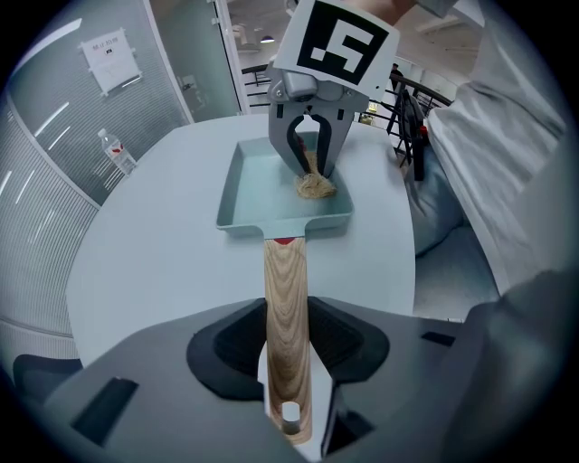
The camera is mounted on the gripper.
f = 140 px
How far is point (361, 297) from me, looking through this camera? 5.3in.
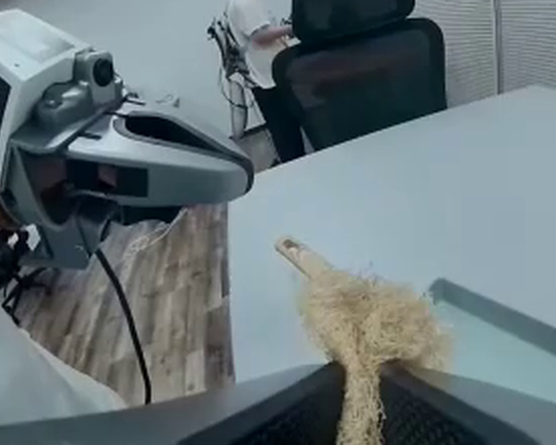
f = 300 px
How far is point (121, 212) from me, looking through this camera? 8.3in.
